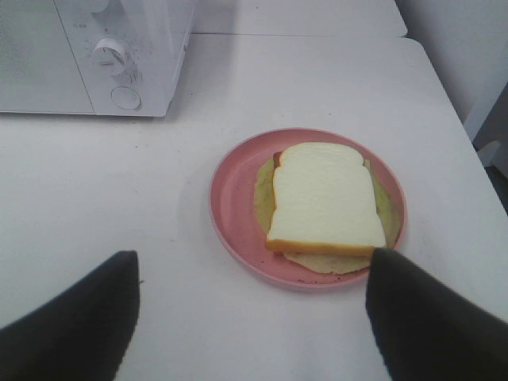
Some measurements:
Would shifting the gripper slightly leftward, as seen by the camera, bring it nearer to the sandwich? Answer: no
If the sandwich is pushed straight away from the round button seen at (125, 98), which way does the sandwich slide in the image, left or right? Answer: right
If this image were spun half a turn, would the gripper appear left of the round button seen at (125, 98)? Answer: yes
